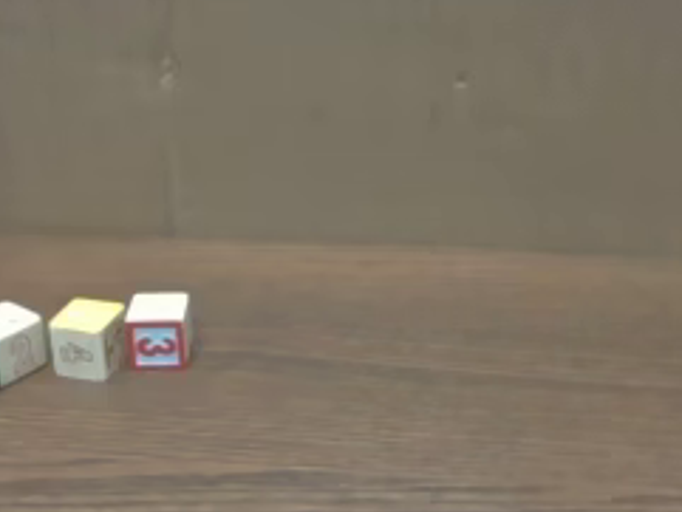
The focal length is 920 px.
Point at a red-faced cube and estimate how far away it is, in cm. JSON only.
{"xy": [159, 326], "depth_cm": 47.3}
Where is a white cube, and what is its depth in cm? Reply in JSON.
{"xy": [9, 323], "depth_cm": 46.9}
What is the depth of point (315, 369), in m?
0.485
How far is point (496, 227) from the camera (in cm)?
61.8
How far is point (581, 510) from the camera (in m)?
0.383
